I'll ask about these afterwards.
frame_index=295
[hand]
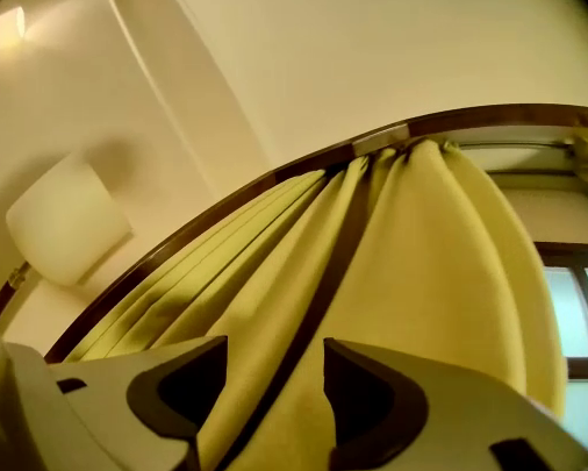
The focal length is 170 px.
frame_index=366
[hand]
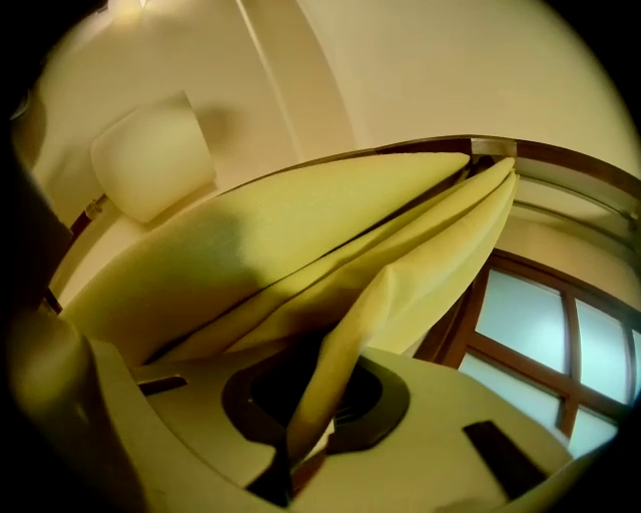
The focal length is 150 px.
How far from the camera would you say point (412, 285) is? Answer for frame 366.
Roughly 0.100 m
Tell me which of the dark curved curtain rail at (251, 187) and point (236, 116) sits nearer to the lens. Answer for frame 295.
The dark curved curtain rail at (251, 187)
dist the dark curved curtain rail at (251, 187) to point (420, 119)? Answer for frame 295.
Roughly 0.636 m
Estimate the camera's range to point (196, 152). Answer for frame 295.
Roughly 1.011 m
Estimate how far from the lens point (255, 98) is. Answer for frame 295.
Roughly 1.260 m
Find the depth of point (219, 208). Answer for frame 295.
Roughly 0.522 m
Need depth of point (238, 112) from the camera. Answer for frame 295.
Roughly 1.289 m
